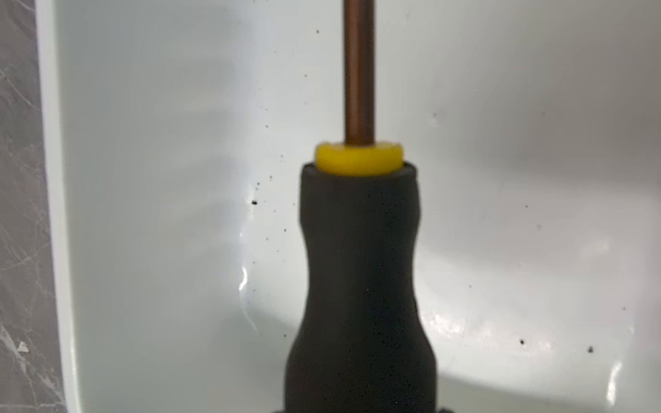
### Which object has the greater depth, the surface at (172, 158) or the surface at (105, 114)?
surface at (172, 158)

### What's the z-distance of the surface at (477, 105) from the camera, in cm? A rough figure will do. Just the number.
14

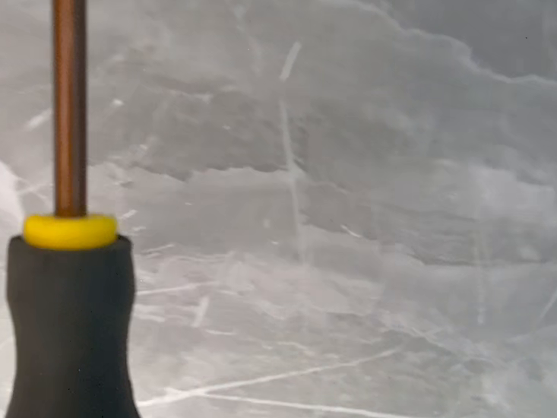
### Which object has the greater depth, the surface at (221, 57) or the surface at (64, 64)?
surface at (221, 57)

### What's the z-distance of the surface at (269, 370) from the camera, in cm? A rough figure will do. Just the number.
19

